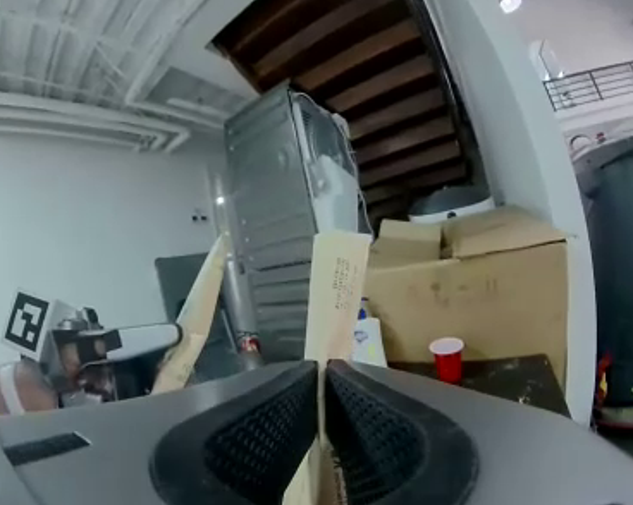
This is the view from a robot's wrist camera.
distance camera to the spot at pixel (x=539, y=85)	0.50 meters
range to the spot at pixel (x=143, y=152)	2.22 meters
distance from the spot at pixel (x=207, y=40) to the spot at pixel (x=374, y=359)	1.94 meters
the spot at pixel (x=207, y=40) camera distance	1.28 meters
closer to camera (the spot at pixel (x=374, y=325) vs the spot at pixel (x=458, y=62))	the spot at pixel (x=374, y=325)
